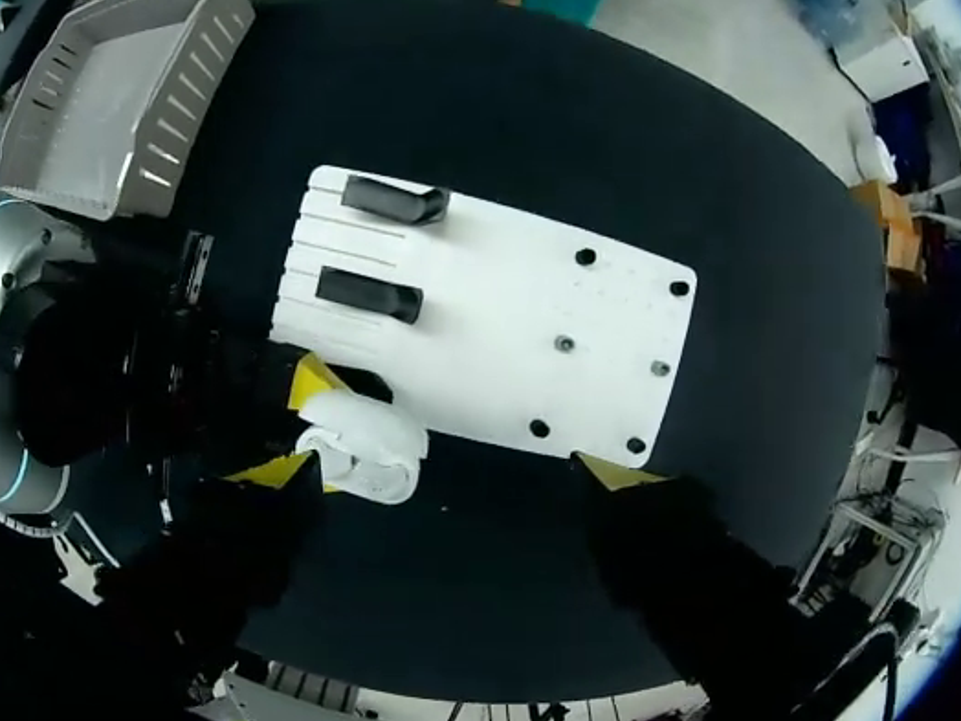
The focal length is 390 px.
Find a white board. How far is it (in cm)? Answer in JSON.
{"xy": [485, 367], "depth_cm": 25.6}
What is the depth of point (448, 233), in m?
0.254
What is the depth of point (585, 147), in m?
0.260
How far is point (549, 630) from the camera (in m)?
0.274
